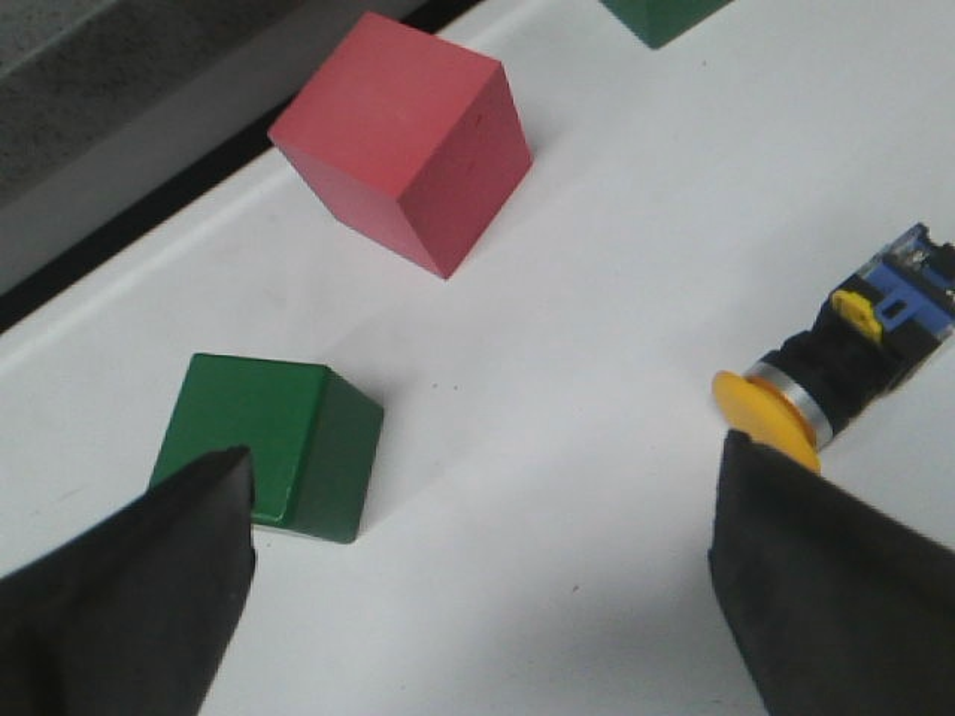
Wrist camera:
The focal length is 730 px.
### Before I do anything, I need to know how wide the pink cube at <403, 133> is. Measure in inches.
3.2 inches.

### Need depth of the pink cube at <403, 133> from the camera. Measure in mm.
237 millimeters.

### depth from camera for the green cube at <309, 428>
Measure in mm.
217 millimeters.

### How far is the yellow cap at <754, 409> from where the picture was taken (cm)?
20.1 centimeters.

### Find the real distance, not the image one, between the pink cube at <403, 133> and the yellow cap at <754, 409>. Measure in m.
0.136 meters.

